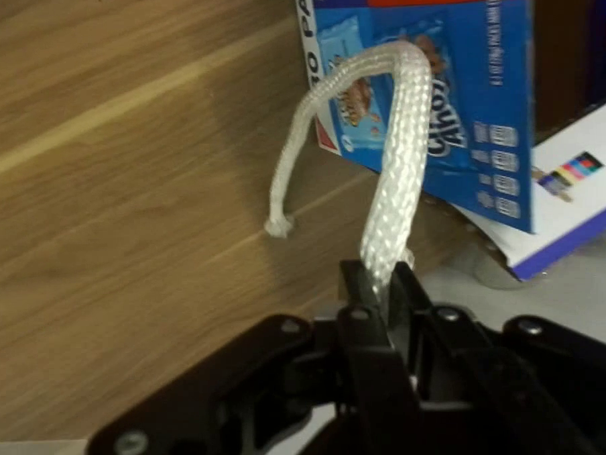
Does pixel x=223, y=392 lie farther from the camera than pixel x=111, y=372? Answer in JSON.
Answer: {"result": false}
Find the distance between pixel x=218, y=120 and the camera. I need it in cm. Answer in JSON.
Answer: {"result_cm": 40.6}
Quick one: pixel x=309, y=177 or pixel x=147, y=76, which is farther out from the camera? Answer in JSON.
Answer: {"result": "pixel x=309, y=177"}
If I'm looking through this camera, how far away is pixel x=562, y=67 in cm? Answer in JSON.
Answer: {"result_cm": 38.5}
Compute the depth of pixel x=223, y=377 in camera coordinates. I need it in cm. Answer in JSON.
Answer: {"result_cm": 10.1}
